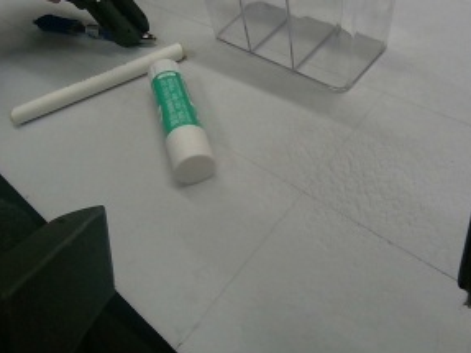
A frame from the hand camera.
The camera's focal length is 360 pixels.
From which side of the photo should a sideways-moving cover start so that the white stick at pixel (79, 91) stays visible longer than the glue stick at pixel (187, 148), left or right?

right

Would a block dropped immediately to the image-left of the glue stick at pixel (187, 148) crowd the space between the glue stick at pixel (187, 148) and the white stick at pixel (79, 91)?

yes

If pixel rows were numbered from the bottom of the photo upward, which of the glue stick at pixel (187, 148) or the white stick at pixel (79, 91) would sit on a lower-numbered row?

the glue stick

